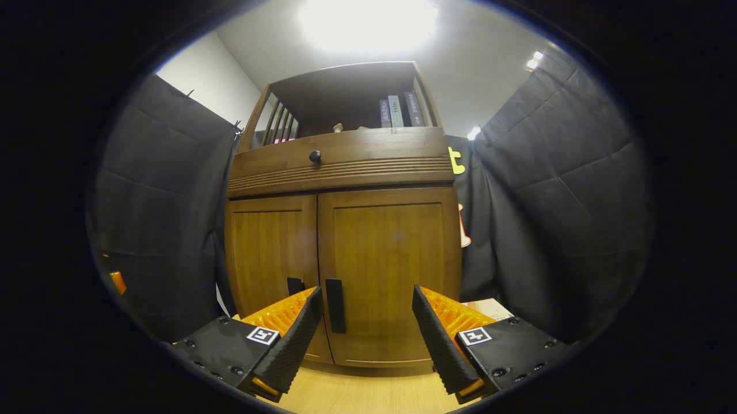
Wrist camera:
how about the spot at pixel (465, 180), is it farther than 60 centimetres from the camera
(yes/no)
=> Yes
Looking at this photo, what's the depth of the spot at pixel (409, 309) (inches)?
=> About 12.3 inches
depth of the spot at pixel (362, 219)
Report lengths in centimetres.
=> About 34.9 centimetres
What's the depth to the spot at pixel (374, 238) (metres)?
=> About 0.341 metres
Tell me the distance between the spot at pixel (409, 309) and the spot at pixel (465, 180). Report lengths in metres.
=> About 1.128 metres
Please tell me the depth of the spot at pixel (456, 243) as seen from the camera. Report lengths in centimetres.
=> About 31.6 centimetres
